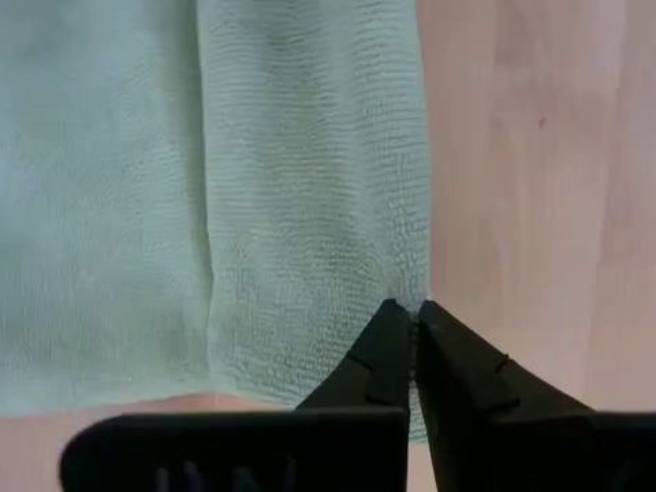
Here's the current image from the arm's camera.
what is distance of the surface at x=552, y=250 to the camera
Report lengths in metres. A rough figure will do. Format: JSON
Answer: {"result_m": 0.16}
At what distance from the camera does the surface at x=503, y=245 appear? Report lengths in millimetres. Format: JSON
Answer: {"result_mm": 156}
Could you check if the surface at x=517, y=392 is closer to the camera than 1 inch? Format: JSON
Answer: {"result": false}
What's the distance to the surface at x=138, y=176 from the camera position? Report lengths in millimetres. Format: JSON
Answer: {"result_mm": 148}
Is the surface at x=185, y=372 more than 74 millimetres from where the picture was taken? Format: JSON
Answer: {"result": true}
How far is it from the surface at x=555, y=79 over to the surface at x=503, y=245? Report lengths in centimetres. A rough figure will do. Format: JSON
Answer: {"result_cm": 6}
